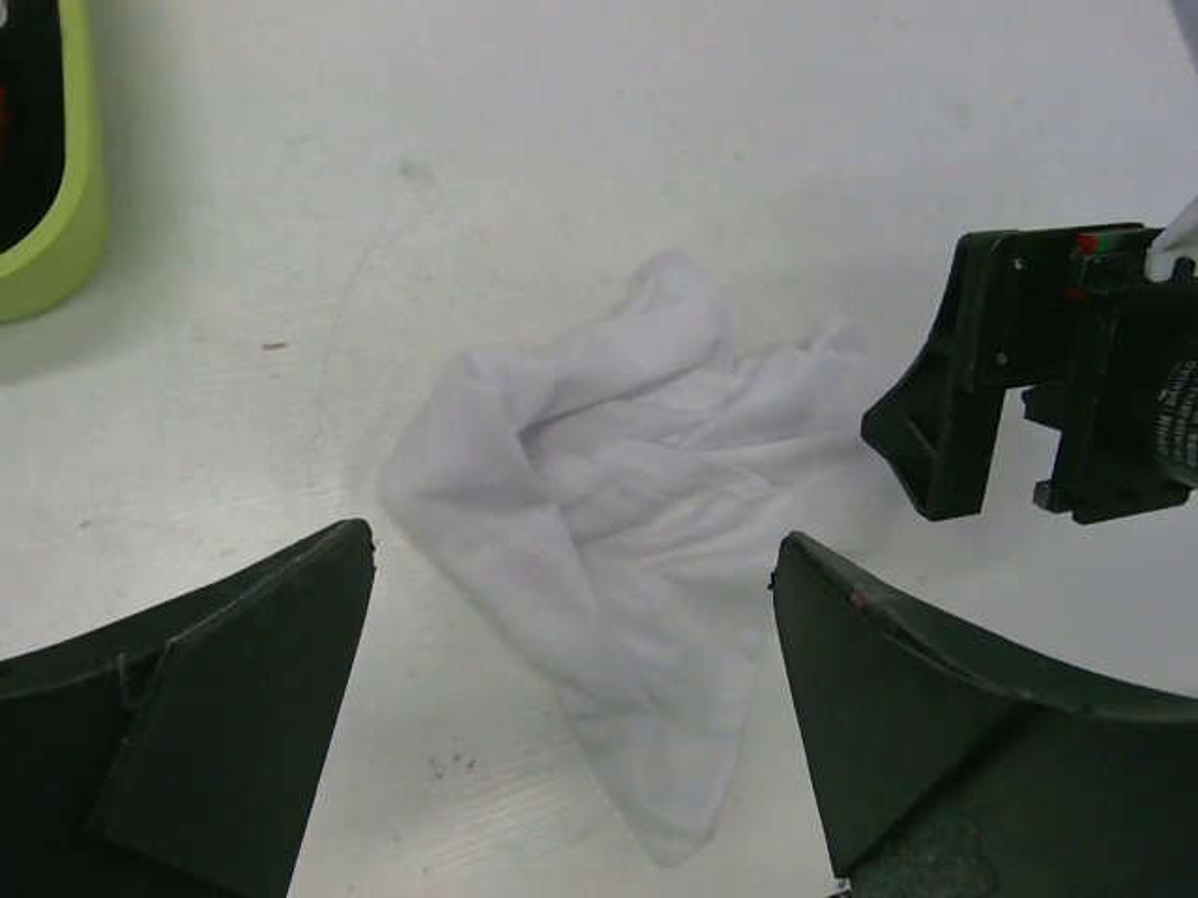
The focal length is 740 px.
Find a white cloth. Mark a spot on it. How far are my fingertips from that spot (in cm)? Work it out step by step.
Where the fingertips would meet: pixel (570, 542), depth ≈ 14.9 cm
White cloth: pixel (609, 485), depth ≈ 40.7 cm
Ahead = object depth - fingertip depth = 40.7 - 14.9 = 25.8 cm
Right of the fingertips ≈ 1.3 cm
Down from the fingertips ≈ -0.2 cm
Total distance = √(ahead² + right² + down²) = √(25.8² + 1.3² + (-0.2)²) = 25.8 cm
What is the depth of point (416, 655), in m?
0.368
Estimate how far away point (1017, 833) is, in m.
0.063
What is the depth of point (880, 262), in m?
0.476
